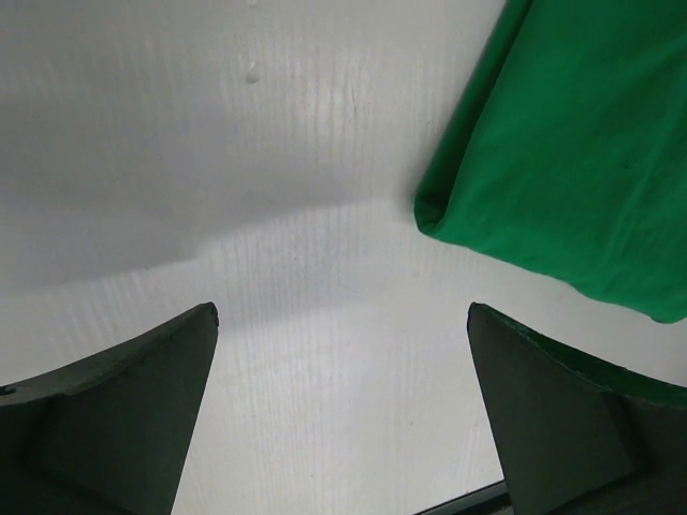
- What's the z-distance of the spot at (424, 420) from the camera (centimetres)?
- Its depth is about 27 centimetres.
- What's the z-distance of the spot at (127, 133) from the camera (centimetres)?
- Its depth is about 14 centimetres.
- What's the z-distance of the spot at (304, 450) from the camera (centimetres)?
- Its depth is about 24 centimetres.
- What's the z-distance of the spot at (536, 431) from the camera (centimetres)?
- Its depth is about 10 centimetres.
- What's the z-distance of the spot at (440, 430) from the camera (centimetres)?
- Its depth is about 28 centimetres.
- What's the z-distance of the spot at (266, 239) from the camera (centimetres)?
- Its depth is about 18 centimetres.
